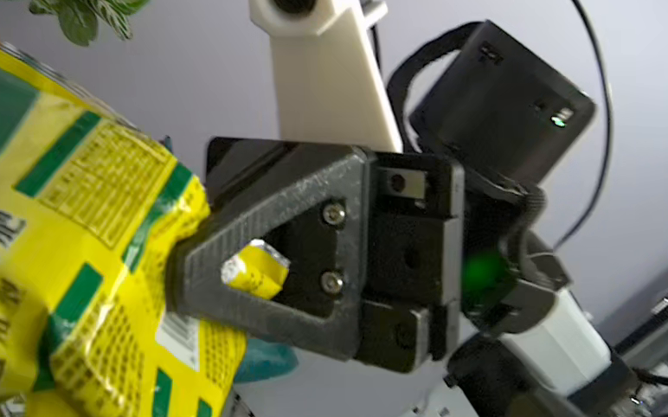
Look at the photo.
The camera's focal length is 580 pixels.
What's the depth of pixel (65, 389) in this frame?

120 millimetres

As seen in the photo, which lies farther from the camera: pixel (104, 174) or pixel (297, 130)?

pixel (297, 130)

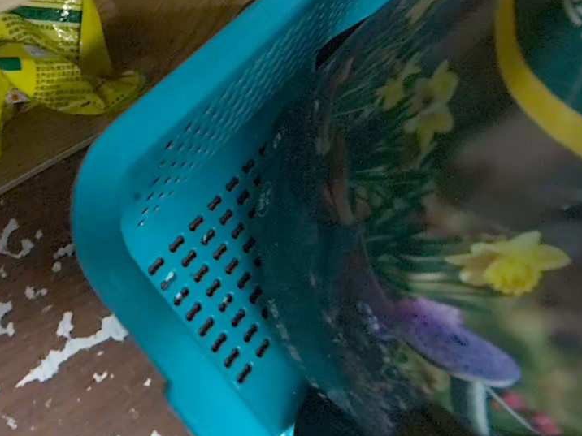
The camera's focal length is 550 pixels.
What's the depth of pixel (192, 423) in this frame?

154 millimetres

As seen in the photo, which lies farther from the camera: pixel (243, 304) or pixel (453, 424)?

pixel (243, 304)

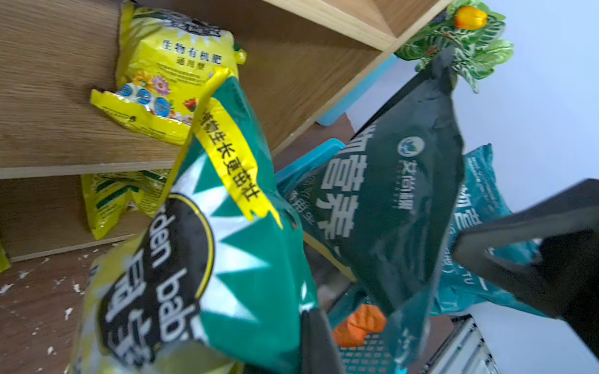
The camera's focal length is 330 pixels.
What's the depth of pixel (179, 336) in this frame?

67 millimetres

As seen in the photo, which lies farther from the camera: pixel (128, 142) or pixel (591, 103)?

pixel (591, 103)

